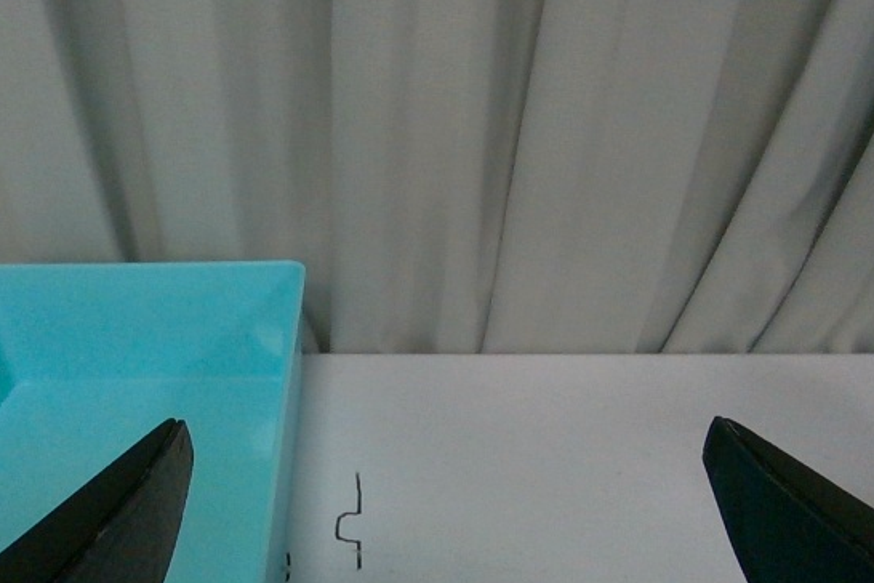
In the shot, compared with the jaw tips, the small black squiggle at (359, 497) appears lower.
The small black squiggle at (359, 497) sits 32.9 centimetres from the gripper's fingertips.
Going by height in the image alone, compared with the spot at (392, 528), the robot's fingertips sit higher.
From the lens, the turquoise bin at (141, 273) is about 45.1 centimetres away.
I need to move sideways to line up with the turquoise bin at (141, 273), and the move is 17.7 centimetres left.
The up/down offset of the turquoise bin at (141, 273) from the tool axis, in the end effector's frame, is 14.6 centimetres down.
